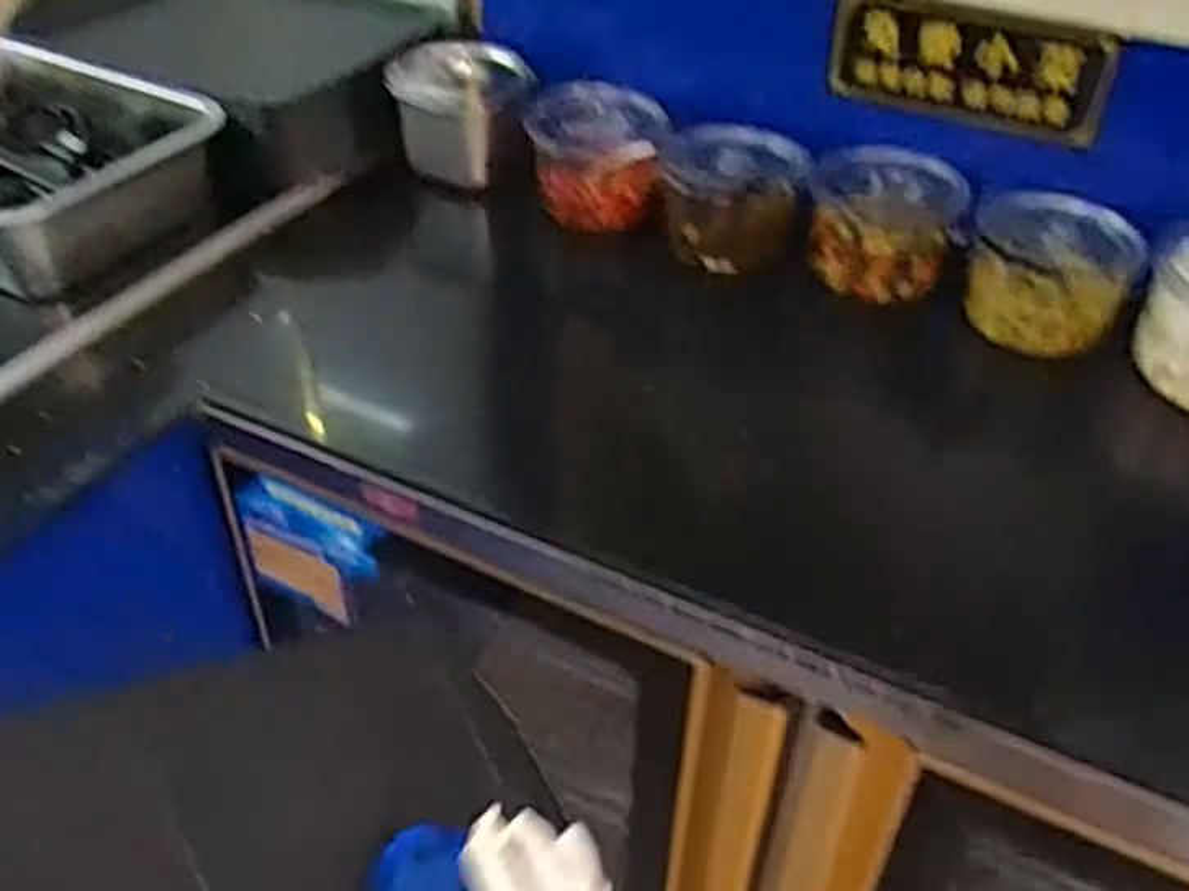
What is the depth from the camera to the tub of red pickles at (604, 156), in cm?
103.4
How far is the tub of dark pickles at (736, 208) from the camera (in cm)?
98.4
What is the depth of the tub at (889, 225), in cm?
95.9
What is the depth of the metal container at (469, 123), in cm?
107.9
